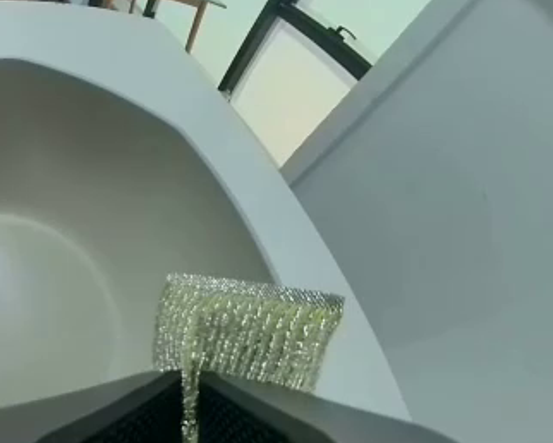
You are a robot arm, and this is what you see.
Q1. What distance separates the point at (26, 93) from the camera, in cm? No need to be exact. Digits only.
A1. 11

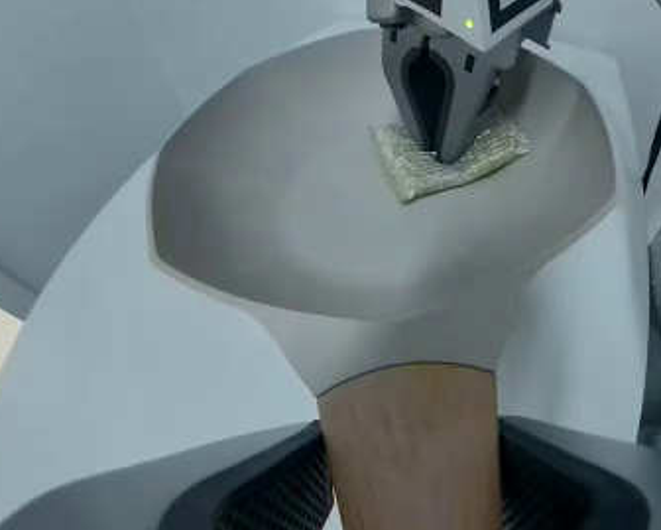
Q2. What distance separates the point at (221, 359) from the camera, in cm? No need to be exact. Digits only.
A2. 23

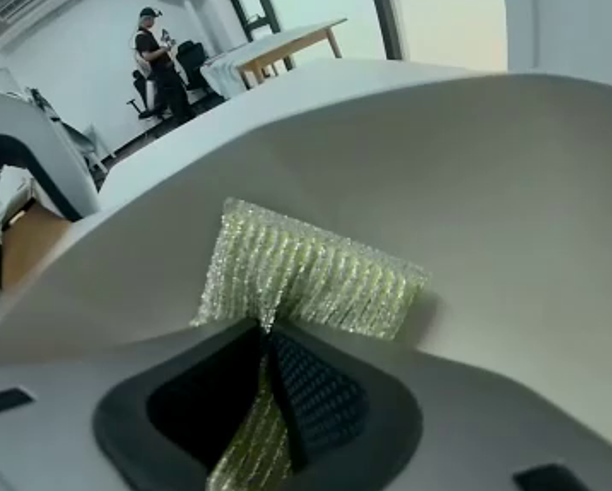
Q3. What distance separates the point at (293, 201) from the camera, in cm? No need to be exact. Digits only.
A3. 13

